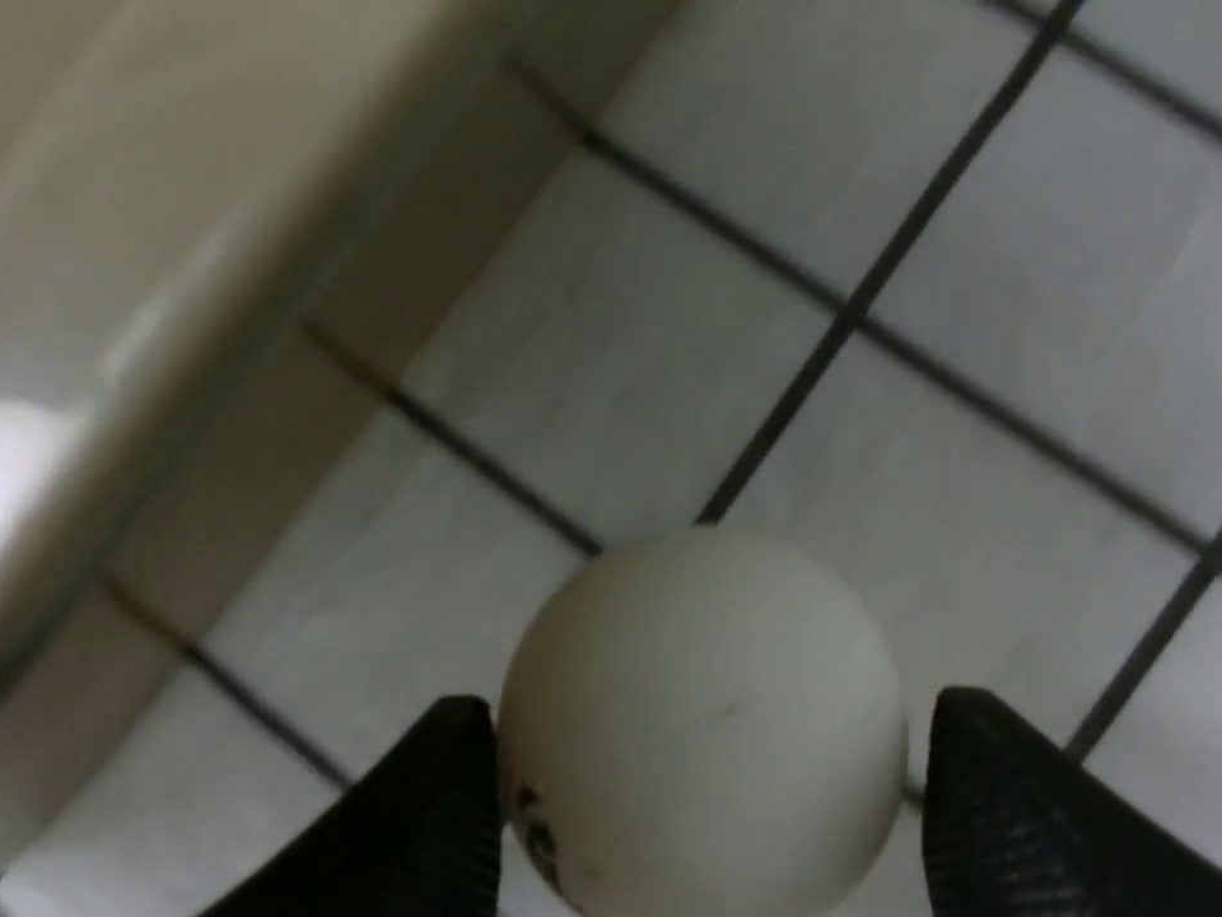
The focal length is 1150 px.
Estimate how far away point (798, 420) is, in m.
0.137
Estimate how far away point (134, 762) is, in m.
0.144
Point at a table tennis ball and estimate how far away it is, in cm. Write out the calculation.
Position in the image: (703, 736)
Edge pixels: (499, 722), (905, 722)
Span in pixels = 905 − 499 = 406 px
Actual span ≈ 3.8 cm
Distance = focal length × actual span ÷ span in pixels = 1150 × 3.8 ÷ 406 = 10.8 cm
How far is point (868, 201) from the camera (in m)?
0.139
